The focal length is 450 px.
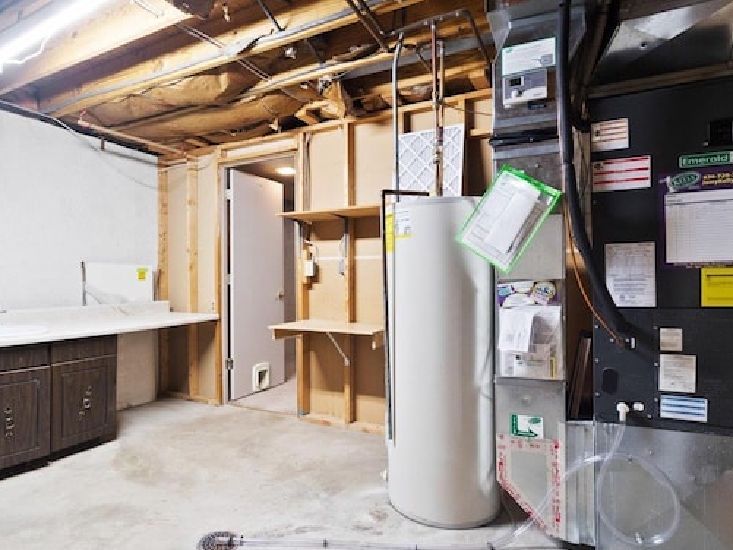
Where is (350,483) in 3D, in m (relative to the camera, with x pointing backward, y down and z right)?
(-2.47, 1.17, -0.10)

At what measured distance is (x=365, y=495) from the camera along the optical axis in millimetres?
2339

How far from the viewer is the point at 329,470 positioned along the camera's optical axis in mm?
2628

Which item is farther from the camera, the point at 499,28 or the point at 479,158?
the point at 479,158

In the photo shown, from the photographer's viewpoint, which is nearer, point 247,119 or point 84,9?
point 84,9

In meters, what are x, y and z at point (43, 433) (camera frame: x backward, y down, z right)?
(-2.53, 0.96, -1.96)

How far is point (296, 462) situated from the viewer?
271 cm

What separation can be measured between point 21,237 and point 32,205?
0.26 m

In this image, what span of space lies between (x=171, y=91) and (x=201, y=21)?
1.94 ft

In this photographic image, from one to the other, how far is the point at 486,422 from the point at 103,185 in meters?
3.59

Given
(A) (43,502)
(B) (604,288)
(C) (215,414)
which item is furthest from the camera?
(C) (215,414)

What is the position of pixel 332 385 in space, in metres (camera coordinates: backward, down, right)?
(-3.54, 0.89, -0.28)

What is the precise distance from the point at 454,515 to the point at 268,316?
2917 mm

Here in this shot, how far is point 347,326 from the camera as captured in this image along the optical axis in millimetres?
3212

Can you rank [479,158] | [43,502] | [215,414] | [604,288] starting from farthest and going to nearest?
[215,414], [479,158], [43,502], [604,288]

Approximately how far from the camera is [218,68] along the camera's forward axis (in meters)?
2.81

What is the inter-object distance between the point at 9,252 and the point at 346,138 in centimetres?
260

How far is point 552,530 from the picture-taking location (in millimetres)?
1887

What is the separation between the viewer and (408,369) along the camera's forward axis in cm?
212

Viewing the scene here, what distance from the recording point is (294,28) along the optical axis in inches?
92.2

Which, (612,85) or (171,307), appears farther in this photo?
(171,307)

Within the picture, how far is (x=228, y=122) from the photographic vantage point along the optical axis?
3.38m

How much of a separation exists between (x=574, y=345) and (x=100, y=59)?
3.50 m
